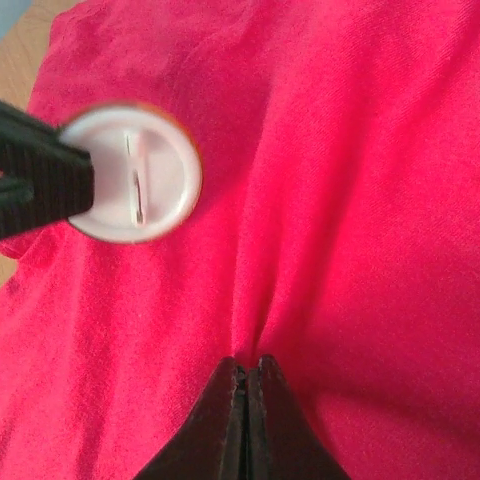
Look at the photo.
Does the red shirt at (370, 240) appear on the left or right relative to the tool tip? -> Right.
how far do I still have to push forward to be even with the red shirt -> 0.6 in.
If I want the jaws centered on the red shirt vertically in the wrist view, how far up or down do I go? -> Up: 1.1 in.
